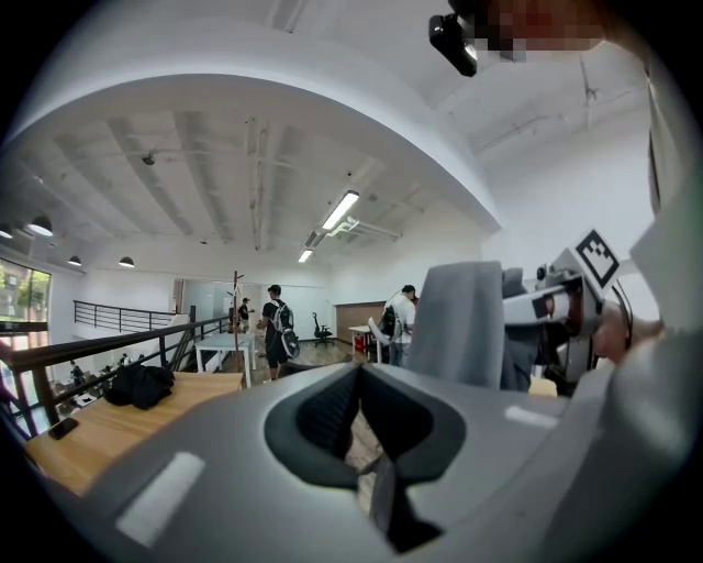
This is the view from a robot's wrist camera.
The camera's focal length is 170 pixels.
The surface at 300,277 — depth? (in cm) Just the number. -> 638.3
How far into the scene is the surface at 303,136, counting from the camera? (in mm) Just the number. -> 1811
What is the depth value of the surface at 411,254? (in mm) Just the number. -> 3358
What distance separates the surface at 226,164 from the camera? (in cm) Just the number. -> 208.7
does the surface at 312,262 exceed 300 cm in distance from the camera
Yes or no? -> yes
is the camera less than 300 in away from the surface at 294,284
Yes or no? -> yes
